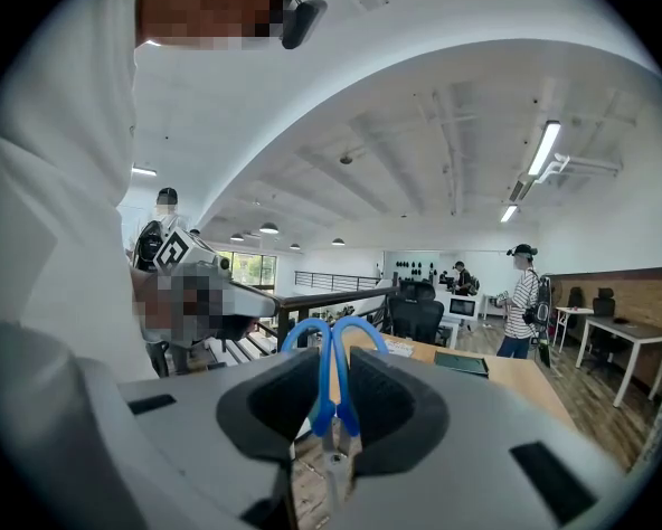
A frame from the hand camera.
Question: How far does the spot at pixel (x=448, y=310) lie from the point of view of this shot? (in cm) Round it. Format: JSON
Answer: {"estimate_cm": 158}

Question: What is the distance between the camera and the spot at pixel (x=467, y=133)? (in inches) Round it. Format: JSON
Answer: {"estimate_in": 71}

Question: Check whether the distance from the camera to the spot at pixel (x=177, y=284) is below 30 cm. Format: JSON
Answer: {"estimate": true}

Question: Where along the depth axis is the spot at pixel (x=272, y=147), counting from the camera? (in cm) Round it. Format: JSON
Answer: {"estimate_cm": 115}

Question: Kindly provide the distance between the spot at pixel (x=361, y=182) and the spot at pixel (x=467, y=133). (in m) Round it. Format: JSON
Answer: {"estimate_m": 2.84}

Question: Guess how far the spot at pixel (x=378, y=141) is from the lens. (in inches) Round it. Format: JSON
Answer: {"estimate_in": 103}

